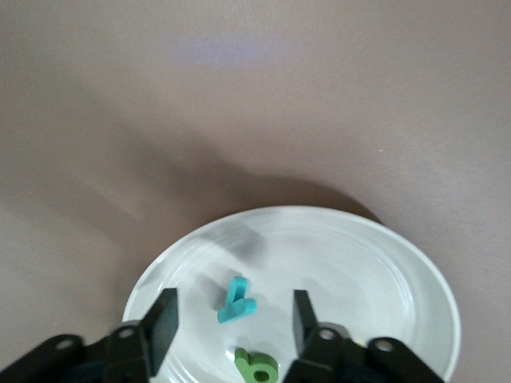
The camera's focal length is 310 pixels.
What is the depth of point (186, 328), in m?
0.20
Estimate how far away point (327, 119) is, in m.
0.16
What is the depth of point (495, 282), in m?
0.19
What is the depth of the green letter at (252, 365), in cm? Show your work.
True size ≈ 2.8 cm
Opposite edges: (235, 365), (277, 365)
Size in pixels = 277 - 235 = 42 px
Depth = focal length · true size / size in pixels = 310 · 2.8 / 42 = 20.7 cm
